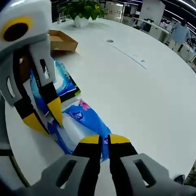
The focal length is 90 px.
dist the tissue pack near (81, 126) to the white table near (145, 94)	19.9 centimetres
nearest pick (the white table near (145, 94), the point at (99, 67))	the white table near (145, 94)
est. distance the point at (83, 27) to the point at (99, 67)	57.8 centimetres
the point at (171, 80) camera distance	26.5 centimetres
the point at (83, 27) to the tissue pack near (81, 126) depth separation	41.3 centimetres
distance from camera to the point at (157, 98)	22.0 centimetres
direct distance the point at (157, 98)–the point at (98, 81)	18.8 centimetres
